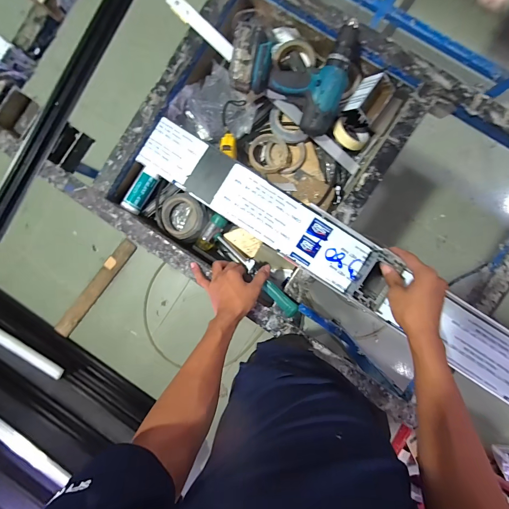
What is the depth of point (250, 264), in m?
0.632
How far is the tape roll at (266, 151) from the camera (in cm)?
71.6
